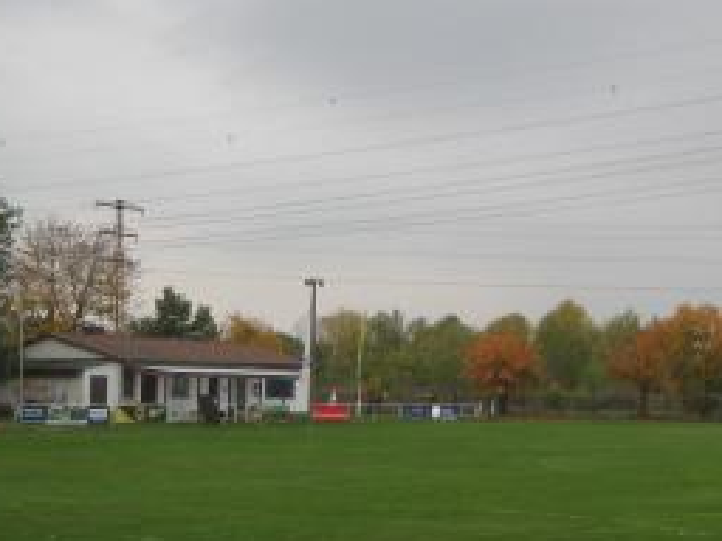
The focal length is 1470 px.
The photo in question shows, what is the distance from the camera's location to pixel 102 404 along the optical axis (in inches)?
2982

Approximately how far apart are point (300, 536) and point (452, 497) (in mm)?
7359

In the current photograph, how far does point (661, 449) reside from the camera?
47.1 metres

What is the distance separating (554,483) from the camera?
102 feet

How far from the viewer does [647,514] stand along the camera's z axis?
23.6 m

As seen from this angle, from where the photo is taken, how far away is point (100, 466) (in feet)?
118

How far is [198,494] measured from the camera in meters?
27.6

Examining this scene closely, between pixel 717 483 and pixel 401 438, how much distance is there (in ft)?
85.9

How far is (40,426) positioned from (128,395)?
15283 mm

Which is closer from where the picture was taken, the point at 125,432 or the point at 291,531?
the point at 291,531

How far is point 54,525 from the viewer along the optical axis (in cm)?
2161

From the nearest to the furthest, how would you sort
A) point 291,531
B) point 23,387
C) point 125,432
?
1. point 291,531
2. point 125,432
3. point 23,387

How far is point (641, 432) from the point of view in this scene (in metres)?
65.5

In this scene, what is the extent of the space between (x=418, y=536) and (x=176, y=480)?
476 inches

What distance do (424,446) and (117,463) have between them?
46.5 feet

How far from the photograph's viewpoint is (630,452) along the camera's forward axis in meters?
44.8

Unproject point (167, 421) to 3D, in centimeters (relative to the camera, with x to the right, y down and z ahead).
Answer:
(-944, 744, 7340)

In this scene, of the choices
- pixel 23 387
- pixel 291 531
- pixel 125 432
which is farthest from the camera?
pixel 23 387

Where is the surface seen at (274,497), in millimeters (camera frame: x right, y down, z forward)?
(-1554, 4149, 27033)

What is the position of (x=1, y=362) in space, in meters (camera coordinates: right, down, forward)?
(-17.11, 4.41, 72.12)

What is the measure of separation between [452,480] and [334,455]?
11.2 m

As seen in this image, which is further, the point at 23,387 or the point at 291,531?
the point at 23,387
